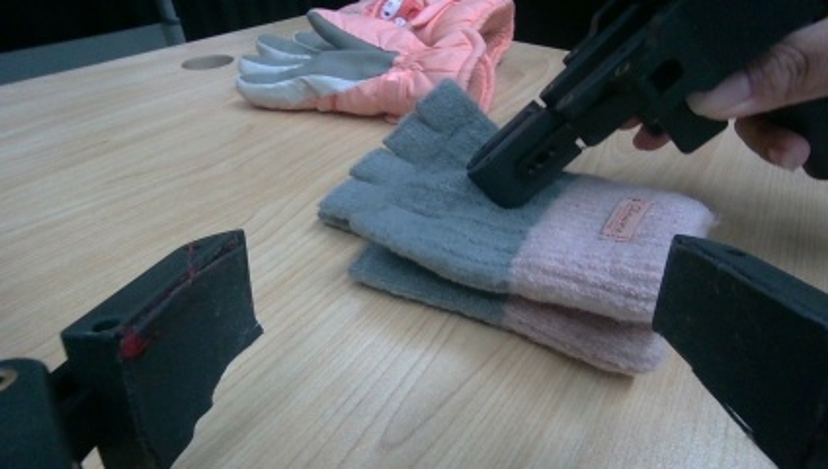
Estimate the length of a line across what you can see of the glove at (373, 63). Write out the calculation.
Real span ≈ 18.9 cm
Edges: (258, 56), (492, 72)
Apparent span = √((492 − 258)² + (72 − 56)²) = 235 px
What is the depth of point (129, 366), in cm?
5.8
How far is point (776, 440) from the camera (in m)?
0.067
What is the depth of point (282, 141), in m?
0.283
